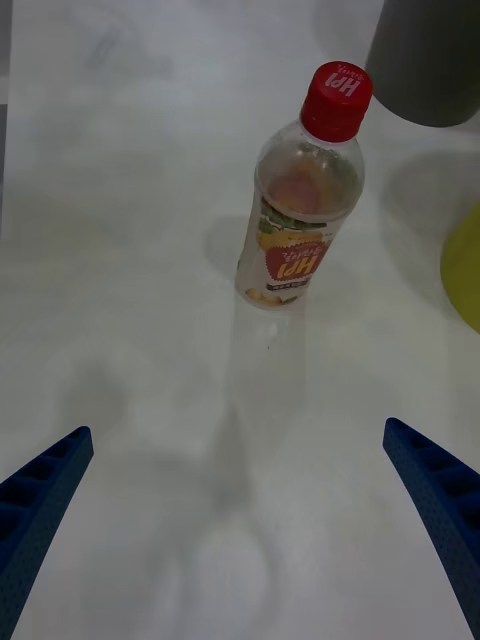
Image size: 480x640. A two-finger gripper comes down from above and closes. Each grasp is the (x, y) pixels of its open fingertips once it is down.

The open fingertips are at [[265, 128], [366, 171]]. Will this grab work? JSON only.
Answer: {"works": true}

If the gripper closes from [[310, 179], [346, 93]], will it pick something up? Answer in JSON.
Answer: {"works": true}

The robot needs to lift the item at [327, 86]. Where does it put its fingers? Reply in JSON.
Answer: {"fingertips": [[290, 113], [363, 150]]}

